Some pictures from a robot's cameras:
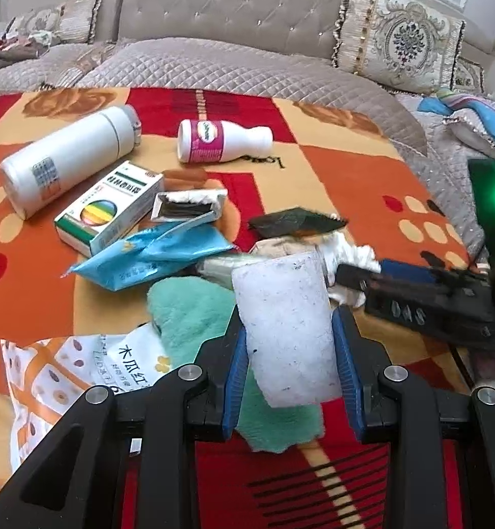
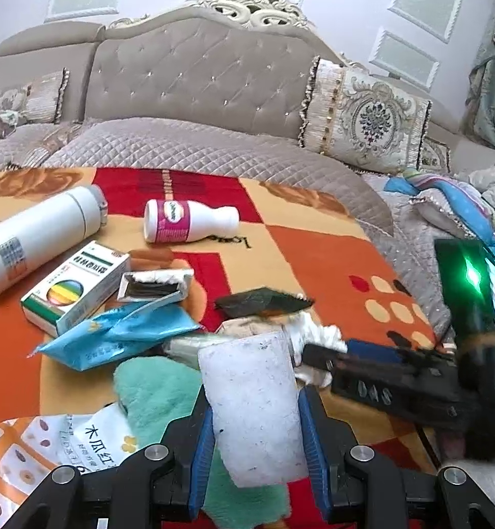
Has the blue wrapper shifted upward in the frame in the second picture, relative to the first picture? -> no
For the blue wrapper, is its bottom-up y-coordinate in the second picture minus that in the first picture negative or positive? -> negative
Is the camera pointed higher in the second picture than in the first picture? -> yes
